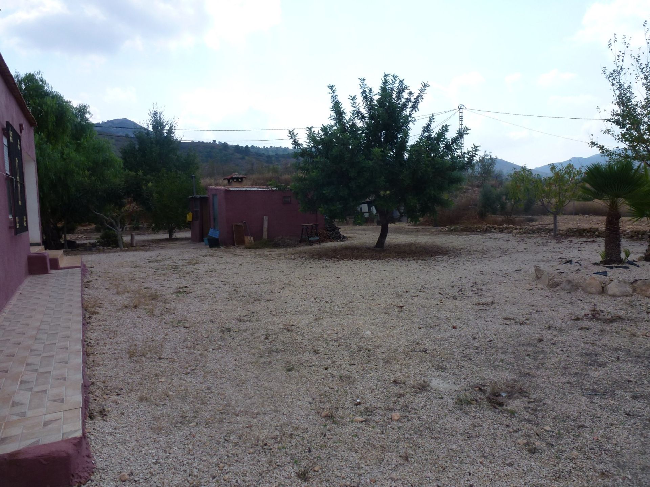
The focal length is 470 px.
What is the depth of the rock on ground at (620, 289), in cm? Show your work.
Edges: (604, 288), (632, 288)
Physical span ≈ 37.5 cm
Span in pixels = 632 - 604 = 28 px
Depth = focal length × physical span / span in pixels = 470 × 37.5 / 28 = 629.5 cm
